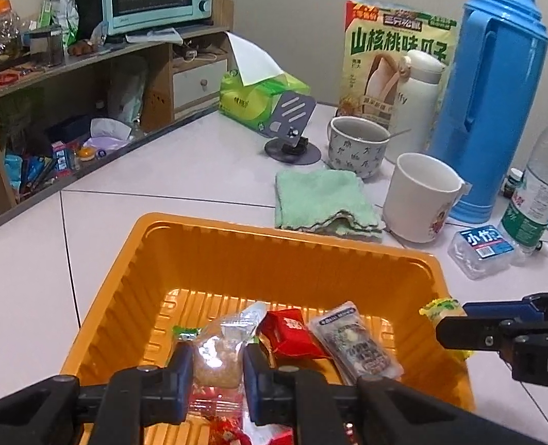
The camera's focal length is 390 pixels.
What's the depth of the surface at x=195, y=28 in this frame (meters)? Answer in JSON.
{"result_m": 1.172}
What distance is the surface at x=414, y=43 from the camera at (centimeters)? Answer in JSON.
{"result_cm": 56.7}
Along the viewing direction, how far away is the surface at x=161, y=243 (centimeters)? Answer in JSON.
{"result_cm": 33.1}
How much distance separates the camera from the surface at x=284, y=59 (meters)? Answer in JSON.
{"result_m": 1.241}
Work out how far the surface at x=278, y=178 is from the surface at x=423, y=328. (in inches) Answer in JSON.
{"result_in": 10.5}
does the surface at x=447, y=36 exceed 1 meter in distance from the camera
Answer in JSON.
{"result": false}
